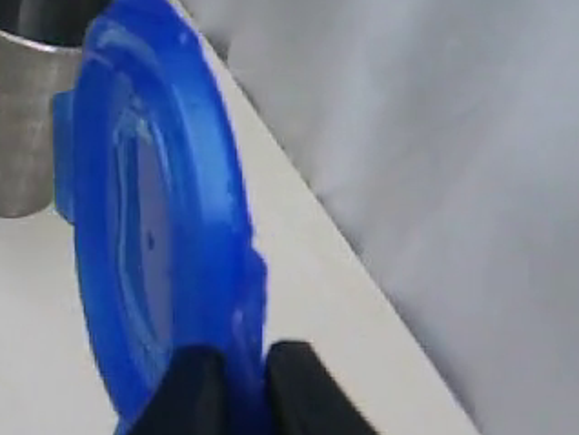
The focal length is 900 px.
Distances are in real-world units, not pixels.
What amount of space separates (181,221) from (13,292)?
0.361 m

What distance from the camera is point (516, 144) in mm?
487

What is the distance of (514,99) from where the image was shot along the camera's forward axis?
0.483 m

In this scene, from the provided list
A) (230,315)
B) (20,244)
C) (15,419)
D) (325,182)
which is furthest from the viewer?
(325,182)

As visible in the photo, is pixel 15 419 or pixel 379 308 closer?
pixel 15 419

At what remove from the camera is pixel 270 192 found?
1.972 feet

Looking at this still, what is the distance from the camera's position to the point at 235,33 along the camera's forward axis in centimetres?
66.9

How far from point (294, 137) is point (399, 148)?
10.3 centimetres

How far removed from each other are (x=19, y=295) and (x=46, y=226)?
53 mm

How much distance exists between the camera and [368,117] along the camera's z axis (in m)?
0.570

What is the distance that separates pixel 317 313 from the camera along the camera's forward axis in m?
0.545

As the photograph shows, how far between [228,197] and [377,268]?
0.473m

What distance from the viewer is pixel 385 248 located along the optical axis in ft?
1.902

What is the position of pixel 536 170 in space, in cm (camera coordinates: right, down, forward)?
(12.7, -2.5, 48.1)

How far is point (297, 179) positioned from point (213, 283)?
0.504m

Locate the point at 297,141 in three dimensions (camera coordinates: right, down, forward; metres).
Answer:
(0.006, -0.054, 0.630)

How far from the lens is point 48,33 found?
0.457 meters

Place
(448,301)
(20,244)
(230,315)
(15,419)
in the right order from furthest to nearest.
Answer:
(448,301) > (20,244) > (15,419) > (230,315)

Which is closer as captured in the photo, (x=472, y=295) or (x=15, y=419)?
(x=15, y=419)

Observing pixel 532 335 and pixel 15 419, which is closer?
pixel 15 419

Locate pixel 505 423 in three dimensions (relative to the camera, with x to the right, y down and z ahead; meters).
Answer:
(0.121, 0.116, 0.526)

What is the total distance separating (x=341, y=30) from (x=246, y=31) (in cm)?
10.5

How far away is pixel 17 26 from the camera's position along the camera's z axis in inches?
17.73
